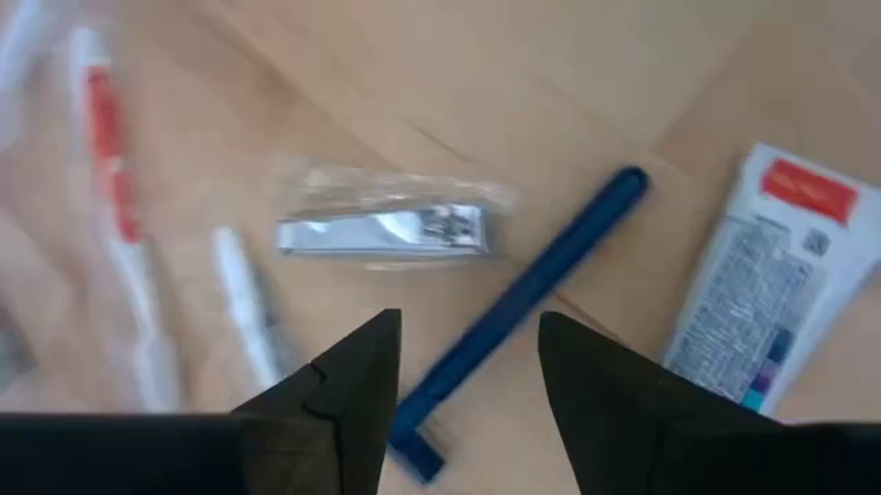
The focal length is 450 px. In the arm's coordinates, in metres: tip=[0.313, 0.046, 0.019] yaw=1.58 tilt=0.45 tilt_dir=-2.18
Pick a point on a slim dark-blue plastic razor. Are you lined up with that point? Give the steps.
Slim dark-blue plastic razor: at (530, 299)
Where the gripper would land: (502, 306)
Offset right in the picture ≈ 0.008 m
Offset up in the picture ≈ 0.003 m
Picture right, in the arm's axes = (cos(yaw), sin(yaw)) = (cos(1.58), sin(1.58)) = (-0.009, 1.000)
Picture up, in the arm's axes = (-sin(yaw), cos(yaw)) = (-1.000, -0.009)
Move = offset right × picture right + offset up × picture up = 0.008 × (-0.009, 1.000) + 0.003 × (-1.000, -0.009) = (-0.003, 0.008) m
New position = tip + move = (0.313, 0.046) + (-0.003, 0.008) = (0.310, 0.054) m
Length of the move = √((-0.003)² + 0.008²) = 0.009 m
Lined up (within 0.02 m)? 0.009 < 0.02, so yes
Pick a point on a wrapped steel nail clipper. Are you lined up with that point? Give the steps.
Wrapped steel nail clipper: at (386, 226)
Where the gripper would land: (502, 306)
Offset right in the picture ≈ -0.039 m
Offset up in the picture ≈ 0.022 m
Picture right, in the arm's axes = (cos(yaw), sin(yaw)) = (cos(1.58), sin(1.58)) = (-0.009, 1.000)
Picture up, in the arm's axes = (-sin(yaw), cos(yaw)) = (-1.000, -0.009)
Move = offset right × picture right + offset up × picture up = -0.039 × (-0.009, 1.000) + 0.022 × (-1.000, -0.009) = (-0.022, -0.039) m
New position = tip + move = (0.313, 0.046) + (-0.022, -0.039) = (0.291, 0.007) m
Length of the move = √((-0.022)² + (-0.039)²) = 0.045 m
Lined up (within 0.02 m)? 0.045 ≥ 0.02, so no
